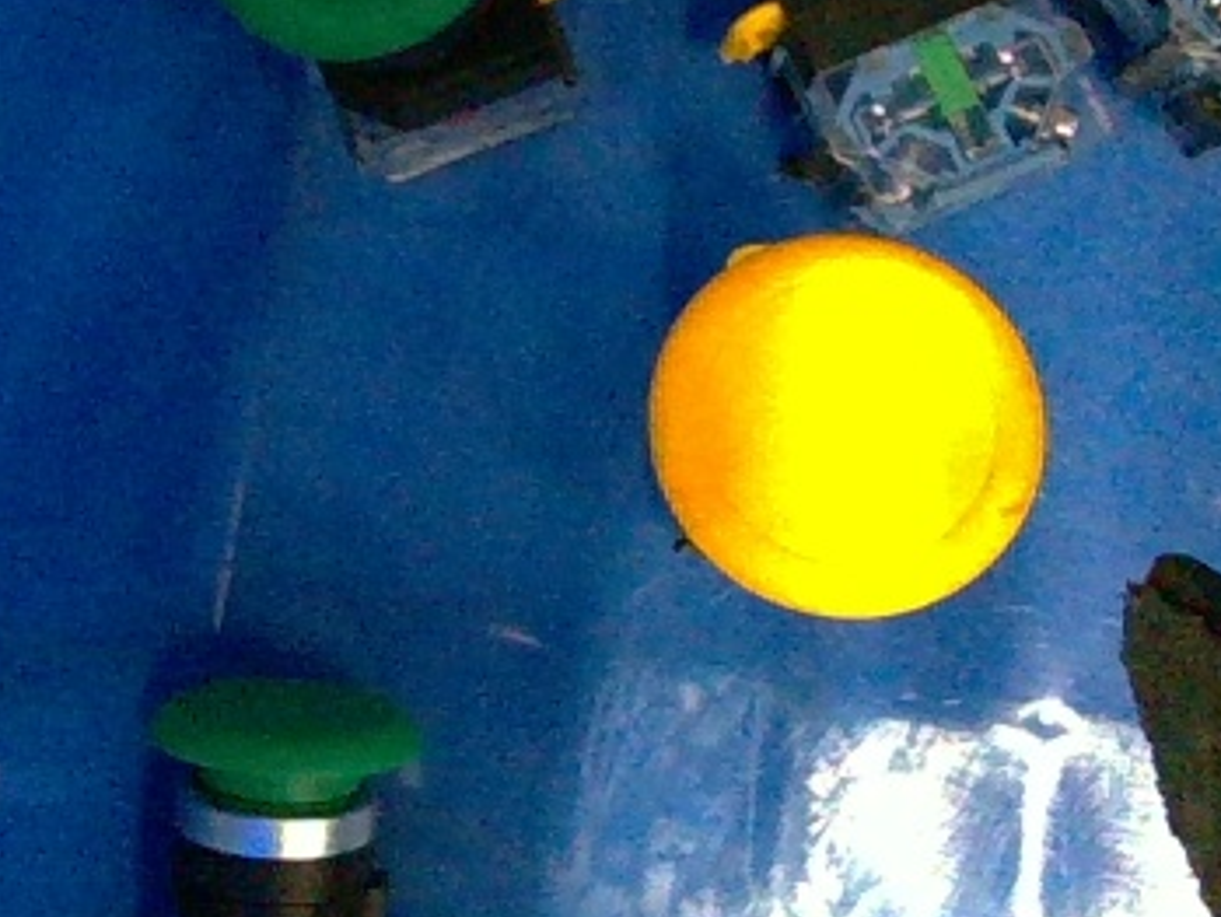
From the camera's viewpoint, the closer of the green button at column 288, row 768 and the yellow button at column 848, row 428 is the yellow button.
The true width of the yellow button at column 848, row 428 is 0.039 m.
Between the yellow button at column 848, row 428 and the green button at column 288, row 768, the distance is 0.088 m.
